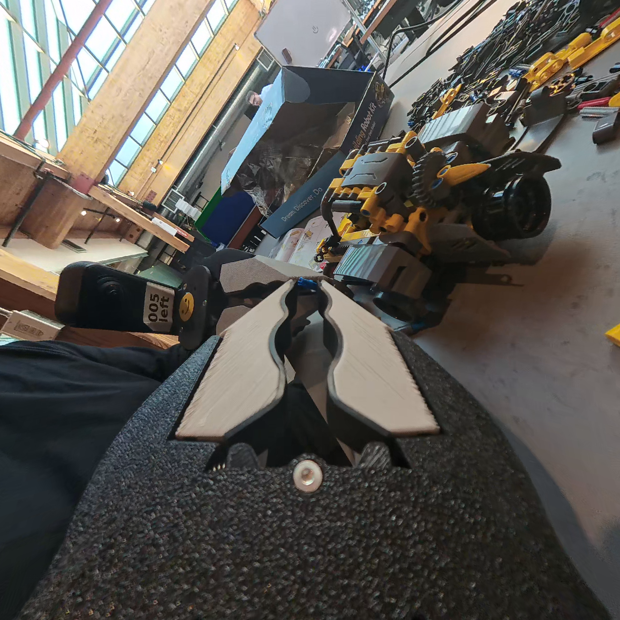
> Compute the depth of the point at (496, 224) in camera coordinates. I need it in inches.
5.1 in
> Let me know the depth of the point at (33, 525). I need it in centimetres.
20.3 cm
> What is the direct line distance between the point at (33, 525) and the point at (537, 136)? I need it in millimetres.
473 mm
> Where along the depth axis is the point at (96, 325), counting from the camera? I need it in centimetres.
17.8 cm
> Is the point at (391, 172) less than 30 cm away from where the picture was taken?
yes
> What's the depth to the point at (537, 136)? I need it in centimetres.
18.1 cm
